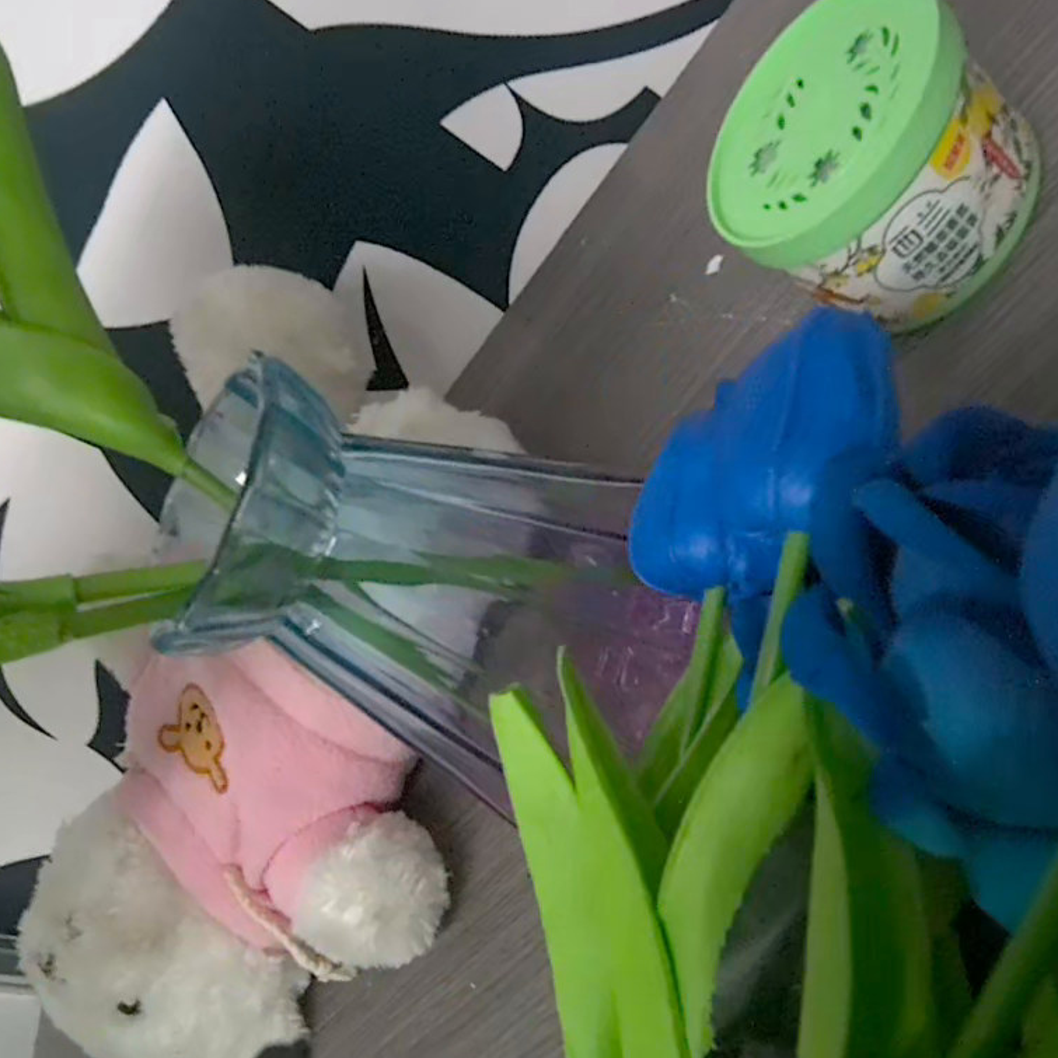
### Okay, and how long is the green-lidded jar?
approximately 8.0 centimeters

### Say the depth of the green-lidded jar.
approximately 20.6 centimeters

